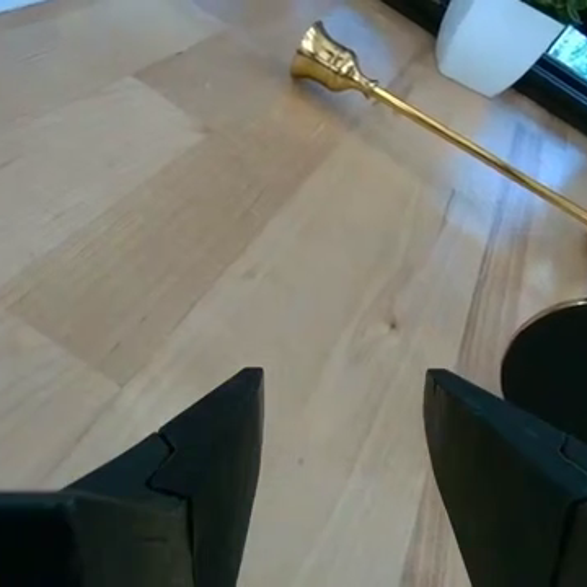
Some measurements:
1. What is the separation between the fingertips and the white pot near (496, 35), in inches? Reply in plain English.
I'd put it at 14.3 in.
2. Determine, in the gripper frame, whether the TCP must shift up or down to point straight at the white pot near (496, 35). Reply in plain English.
It's up in the gripper's frame.
